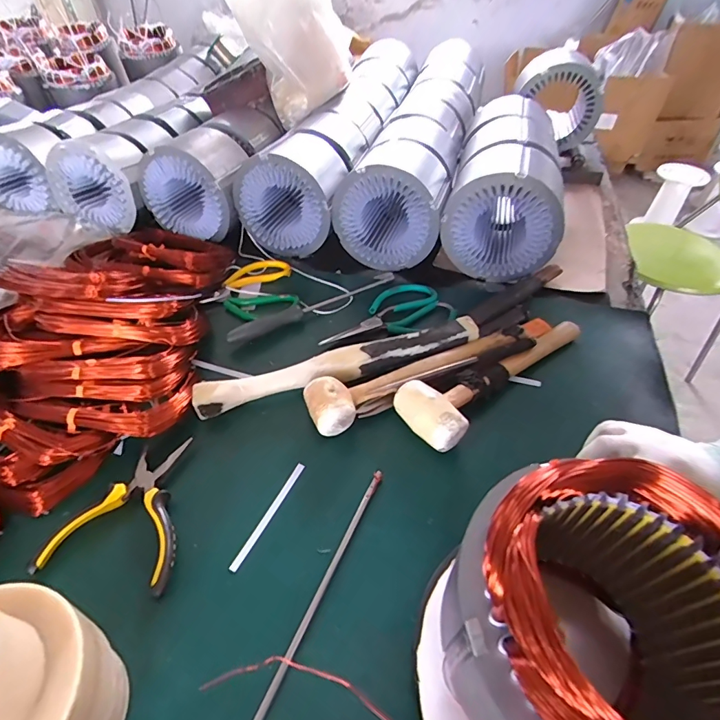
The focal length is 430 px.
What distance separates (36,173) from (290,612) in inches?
31.11

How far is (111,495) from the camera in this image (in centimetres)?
39.4

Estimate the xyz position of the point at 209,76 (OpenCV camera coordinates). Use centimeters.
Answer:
(-39.1, -73.8, 112.0)

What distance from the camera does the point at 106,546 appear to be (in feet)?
1.23

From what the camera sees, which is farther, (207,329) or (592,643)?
(207,329)

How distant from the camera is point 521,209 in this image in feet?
1.87

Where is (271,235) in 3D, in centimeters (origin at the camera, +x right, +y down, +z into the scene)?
(-14.3, -20.1, 69.6)

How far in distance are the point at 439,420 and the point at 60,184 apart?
73.3 centimetres

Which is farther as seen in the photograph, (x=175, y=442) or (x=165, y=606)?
(x=175, y=442)

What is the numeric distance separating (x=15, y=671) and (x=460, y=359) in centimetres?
42.0

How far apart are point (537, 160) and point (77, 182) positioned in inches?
28.22

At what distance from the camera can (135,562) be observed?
1.202ft

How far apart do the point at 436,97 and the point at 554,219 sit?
0.52 meters

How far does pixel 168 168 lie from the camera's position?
0.66 meters

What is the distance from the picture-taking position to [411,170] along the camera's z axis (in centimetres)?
69.0

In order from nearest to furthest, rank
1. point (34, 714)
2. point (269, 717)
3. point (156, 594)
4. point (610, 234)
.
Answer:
1. point (34, 714)
2. point (269, 717)
3. point (156, 594)
4. point (610, 234)

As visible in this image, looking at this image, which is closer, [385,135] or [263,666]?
[263,666]

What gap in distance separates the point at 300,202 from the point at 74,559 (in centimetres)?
51.4

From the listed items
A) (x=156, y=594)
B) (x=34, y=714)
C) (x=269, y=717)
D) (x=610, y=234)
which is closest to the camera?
(x=34, y=714)

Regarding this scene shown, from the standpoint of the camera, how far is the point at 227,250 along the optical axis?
69.5 centimetres

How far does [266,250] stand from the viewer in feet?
2.34

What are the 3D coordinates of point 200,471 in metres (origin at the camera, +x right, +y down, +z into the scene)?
(-0.158, 0.110, 0.426)

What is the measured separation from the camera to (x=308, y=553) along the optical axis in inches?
14.71
